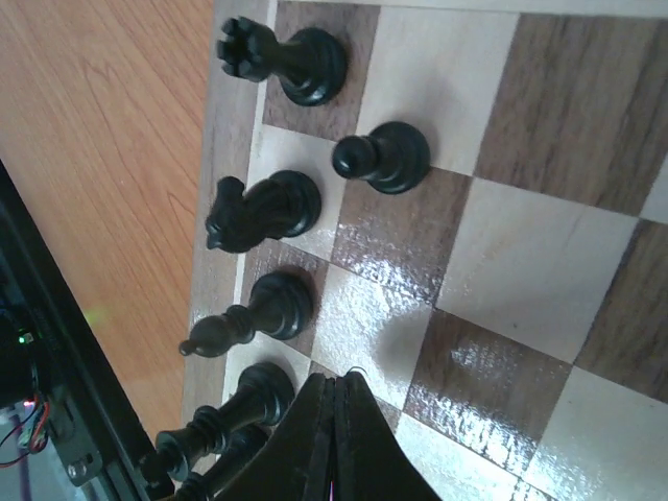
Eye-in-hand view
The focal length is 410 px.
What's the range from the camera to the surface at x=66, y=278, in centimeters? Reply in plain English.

I'd say 24.7 centimetres.

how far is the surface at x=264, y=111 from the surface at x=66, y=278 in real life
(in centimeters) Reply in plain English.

They're about 20.6 centimetres apart.

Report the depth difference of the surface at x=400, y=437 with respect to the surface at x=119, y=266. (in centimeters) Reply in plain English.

About -10.6 centimetres.

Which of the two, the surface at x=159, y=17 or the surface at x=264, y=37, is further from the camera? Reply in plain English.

The surface at x=159, y=17, by depth.

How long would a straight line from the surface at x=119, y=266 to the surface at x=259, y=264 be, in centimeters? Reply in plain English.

My estimate is 12.7 centimetres.

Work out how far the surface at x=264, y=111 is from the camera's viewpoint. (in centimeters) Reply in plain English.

Estimated at 11.1 centimetres.

